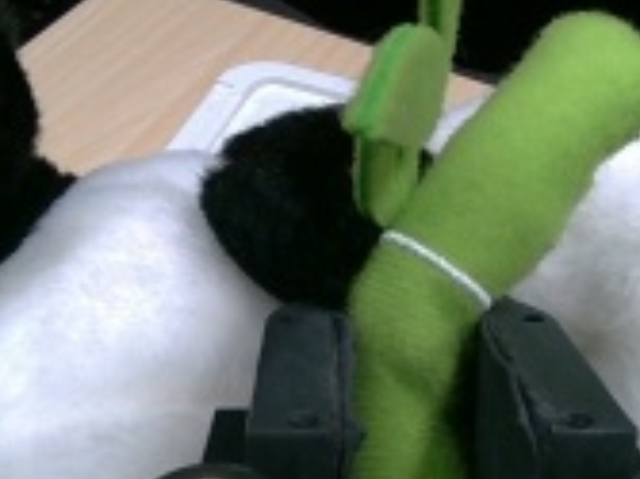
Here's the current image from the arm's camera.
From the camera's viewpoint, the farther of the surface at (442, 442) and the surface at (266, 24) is the surface at (266, 24).
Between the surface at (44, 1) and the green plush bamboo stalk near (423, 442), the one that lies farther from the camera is the surface at (44, 1).
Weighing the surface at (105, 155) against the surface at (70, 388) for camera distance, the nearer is the surface at (70, 388).
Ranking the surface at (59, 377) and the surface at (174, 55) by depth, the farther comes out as the surface at (174, 55).
